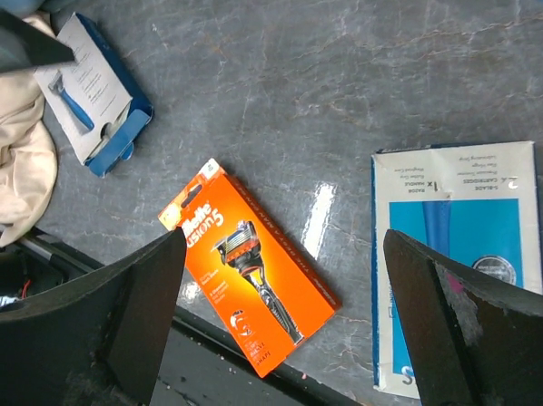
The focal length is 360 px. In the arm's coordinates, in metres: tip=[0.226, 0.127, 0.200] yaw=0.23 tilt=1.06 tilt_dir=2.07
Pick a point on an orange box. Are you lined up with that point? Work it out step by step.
Orange box: pixel (273, 302)
Where the gripper would land if lowered vertically: (370, 237)
Gap right in the image ≈ -0.092 m
Gap up in the image ≈ -0.059 m
Image right, in the arm's axes = (cos(yaw), sin(yaw)) = (cos(0.23), sin(0.23)) = (0.974, 0.228)
Image up, in the arm's axes = (-sin(yaw), cos(yaw)) = (-0.228, 0.974)
Move = gap right × image right + gap up × image up = -0.092 × (0.974, 0.228) + (-0.059) × (-0.228, 0.974) = (-0.076, -0.078) m
Target = tip + move = (0.226, 0.127) + (-0.076, -0.078) = (0.150, 0.049) m
Length of the move = √((-0.076)² + (-0.078)²) = 0.109 m
Lined up (within 0.02 m)? 0.109 ≥ 0.02, so no
